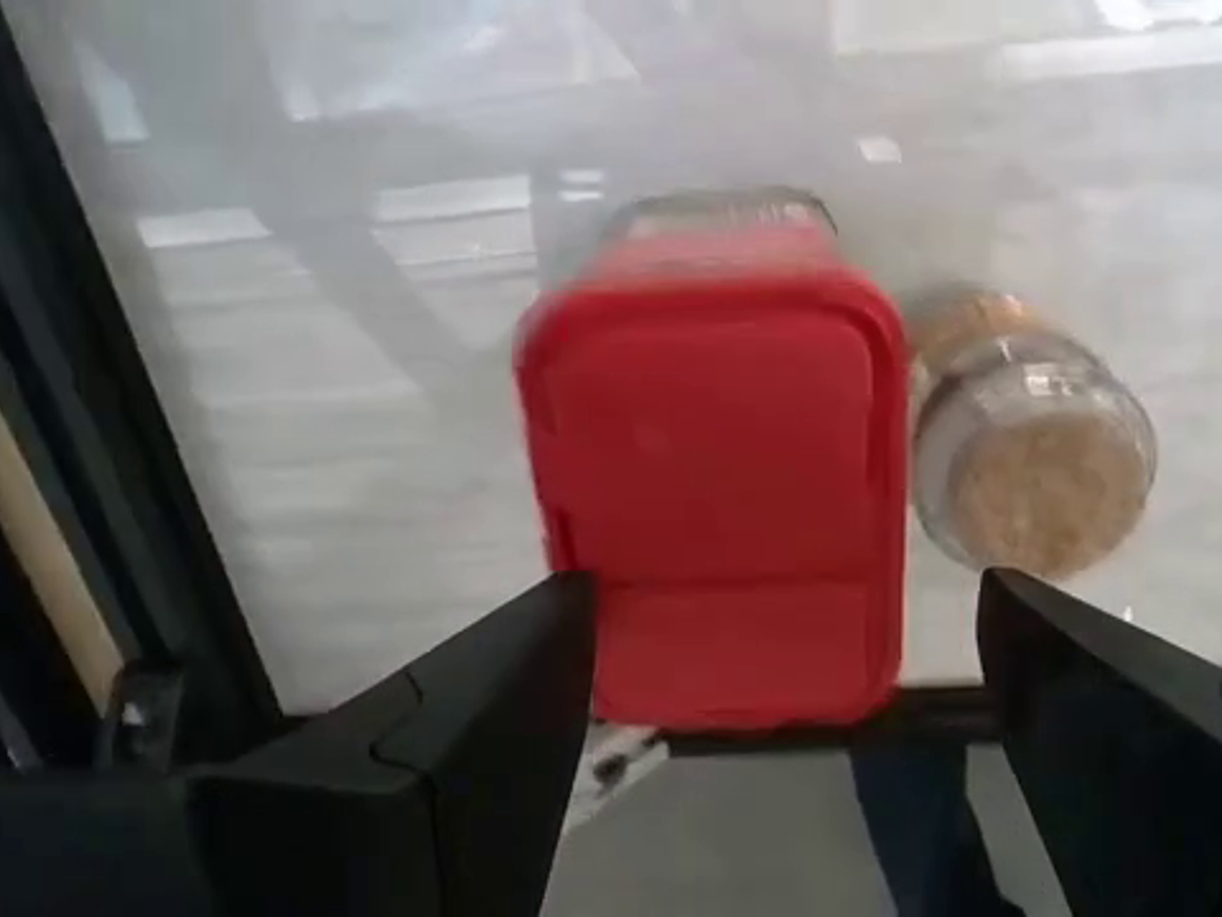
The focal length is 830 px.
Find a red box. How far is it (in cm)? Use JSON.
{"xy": [716, 485], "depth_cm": 9.9}
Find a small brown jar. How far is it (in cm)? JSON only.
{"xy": [1027, 454], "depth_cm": 12.6}
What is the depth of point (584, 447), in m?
0.098
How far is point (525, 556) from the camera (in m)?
0.205
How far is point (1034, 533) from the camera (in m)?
0.129
